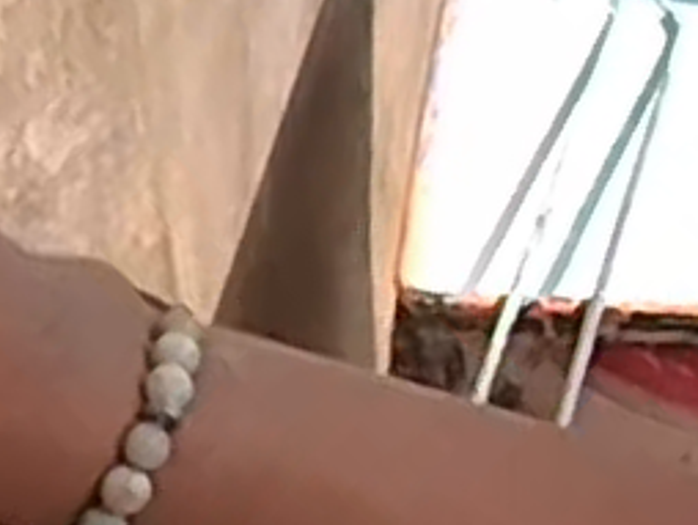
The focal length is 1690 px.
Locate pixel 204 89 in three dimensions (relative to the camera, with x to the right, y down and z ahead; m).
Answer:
(-0.059, -0.071, 0.695)

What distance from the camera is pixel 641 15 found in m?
0.803

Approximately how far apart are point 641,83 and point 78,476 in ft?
1.657

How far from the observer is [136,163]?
531 millimetres

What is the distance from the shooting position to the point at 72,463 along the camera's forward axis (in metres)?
0.282

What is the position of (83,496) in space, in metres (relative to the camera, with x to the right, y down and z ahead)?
(-0.044, 0.039, 0.282)

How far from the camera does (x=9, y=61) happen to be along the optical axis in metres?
0.443

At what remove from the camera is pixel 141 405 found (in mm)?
288

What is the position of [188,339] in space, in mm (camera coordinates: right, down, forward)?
(-28, 13, 297)

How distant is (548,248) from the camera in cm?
63.7

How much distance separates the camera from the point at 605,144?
69.1 cm

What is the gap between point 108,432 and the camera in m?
0.285

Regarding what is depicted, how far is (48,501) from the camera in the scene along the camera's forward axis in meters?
0.281

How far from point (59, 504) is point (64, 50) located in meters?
0.217
